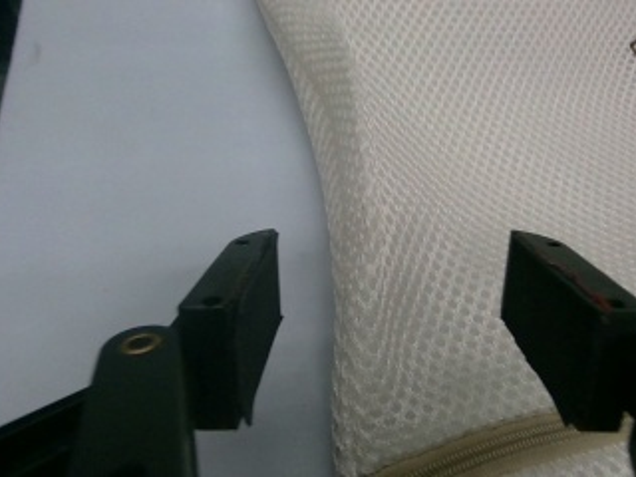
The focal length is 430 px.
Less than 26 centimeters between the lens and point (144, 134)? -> yes
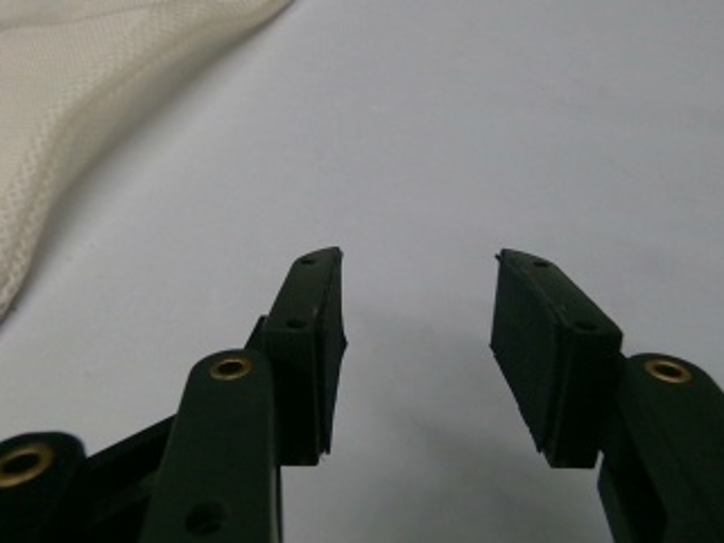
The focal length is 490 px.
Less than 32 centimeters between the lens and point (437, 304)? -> yes
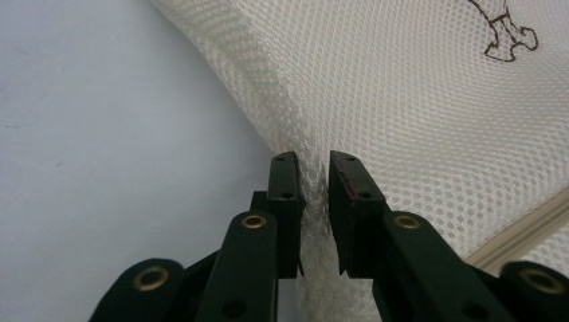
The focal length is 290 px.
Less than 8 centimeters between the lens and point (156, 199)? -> no
